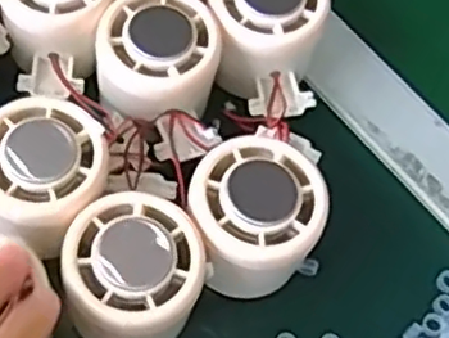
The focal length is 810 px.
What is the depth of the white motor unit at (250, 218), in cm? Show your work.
Edges: (258, 135), (258, 299)
Physical size ≈ 7.1 cm
Apparent size = 299 - 135 = 164 px
Depth = focal length · physical size / apparent size = 810 · 7.1 / 164 = 35.1 cm
